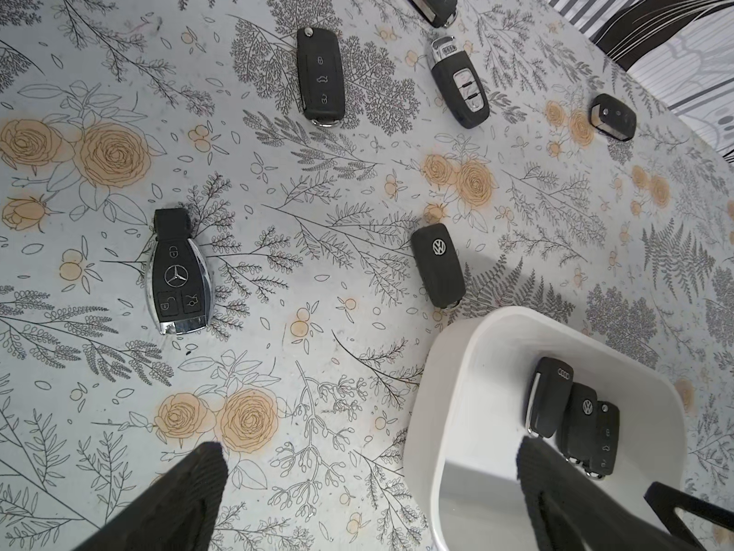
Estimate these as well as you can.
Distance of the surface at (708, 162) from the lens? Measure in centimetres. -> 44.8cm
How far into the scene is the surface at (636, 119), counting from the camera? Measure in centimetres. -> 37.0cm
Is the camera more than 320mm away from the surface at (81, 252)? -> no
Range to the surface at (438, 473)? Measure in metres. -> 0.182m
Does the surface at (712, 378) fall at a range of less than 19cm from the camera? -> no
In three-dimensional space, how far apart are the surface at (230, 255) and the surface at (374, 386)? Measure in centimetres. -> 14.1cm
